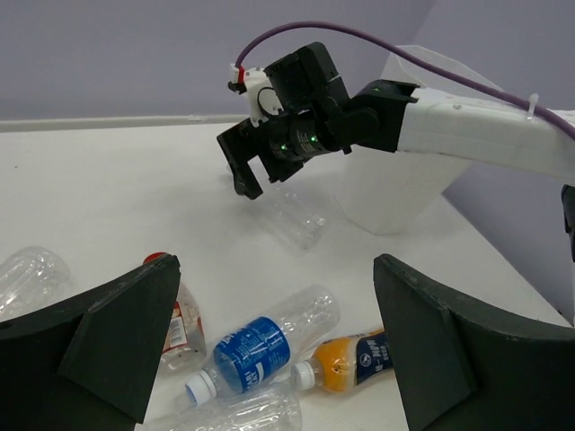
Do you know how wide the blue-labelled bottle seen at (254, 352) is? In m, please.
0.06 meters
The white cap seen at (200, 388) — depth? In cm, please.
37 centimeters
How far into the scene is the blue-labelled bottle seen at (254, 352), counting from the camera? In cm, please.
39 centimeters
